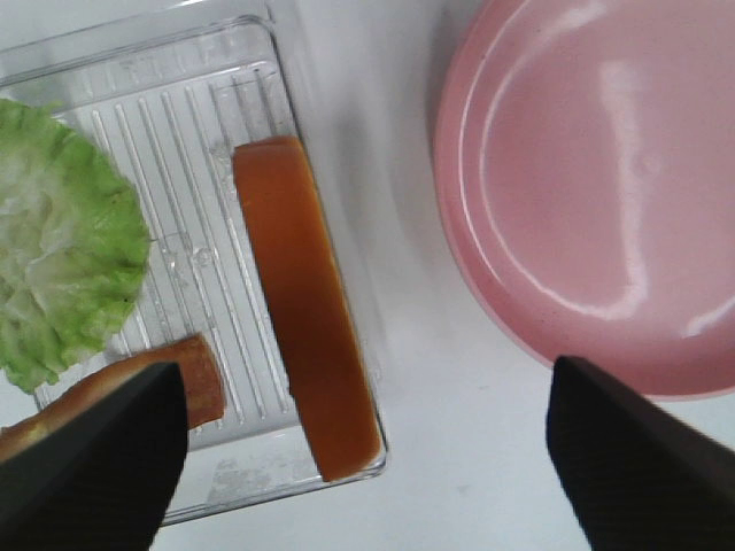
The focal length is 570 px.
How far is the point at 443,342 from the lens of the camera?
0.28m

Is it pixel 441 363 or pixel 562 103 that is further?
pixel 441 363

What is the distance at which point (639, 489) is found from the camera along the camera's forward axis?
3.44 inches

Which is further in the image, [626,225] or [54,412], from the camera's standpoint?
[626,225]

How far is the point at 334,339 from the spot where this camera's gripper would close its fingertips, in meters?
0.02

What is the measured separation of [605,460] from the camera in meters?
0.10

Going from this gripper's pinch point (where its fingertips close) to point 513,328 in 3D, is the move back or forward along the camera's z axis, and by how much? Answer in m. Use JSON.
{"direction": "forward", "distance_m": 0.135}

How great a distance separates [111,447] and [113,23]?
226mm

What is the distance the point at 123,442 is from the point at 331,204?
186mm

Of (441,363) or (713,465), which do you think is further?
(441,363)

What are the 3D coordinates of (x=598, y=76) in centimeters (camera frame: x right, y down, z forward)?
(10.6, -7.9, 25.9)

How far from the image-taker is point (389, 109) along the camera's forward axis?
264 millimetres

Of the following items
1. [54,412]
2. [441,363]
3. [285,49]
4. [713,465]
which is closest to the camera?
[713,465]

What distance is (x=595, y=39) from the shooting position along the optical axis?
0.840 ft

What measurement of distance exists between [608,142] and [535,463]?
16.2cm

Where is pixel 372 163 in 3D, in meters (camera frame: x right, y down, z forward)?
(0.003, -0.041, 0.268)

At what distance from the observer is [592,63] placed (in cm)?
25.8

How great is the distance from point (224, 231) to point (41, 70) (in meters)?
0.10

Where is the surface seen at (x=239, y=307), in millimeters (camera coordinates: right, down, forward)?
(-61, 27, 275)

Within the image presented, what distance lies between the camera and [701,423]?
0.948 feet

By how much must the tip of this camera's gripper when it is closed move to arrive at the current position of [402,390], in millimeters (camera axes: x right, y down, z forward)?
(19, 38, 163)

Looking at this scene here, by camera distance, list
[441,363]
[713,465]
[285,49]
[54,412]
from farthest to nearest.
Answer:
[441,363] > [285,49] > [54,412] > [713,465]

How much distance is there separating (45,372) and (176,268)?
70 mm

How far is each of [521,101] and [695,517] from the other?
0.21 m

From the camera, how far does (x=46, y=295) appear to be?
239 mm

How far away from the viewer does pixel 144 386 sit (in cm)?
10.3

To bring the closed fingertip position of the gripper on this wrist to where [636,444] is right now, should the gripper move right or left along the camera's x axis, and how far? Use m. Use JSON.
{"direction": "right", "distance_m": 0.042}
